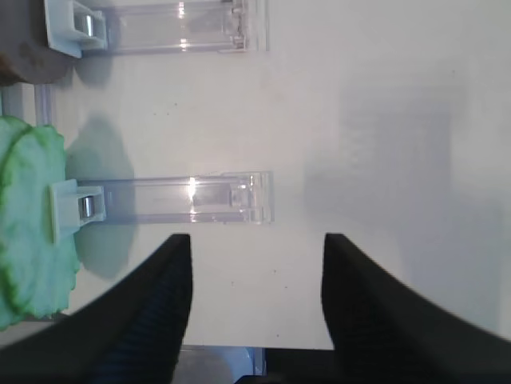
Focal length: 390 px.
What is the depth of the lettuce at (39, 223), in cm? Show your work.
Physical size ~ 11.7 cm
Edge pixels: (39, 126), (39, 318)
Apparent size = 318 - 126 = 192 px
Distance = focal length * physical size / apparent size = 390 * 11.7 / 192 = 23.8 cm
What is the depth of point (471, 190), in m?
0.28
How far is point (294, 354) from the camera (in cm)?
31.3
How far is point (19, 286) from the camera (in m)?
0.21
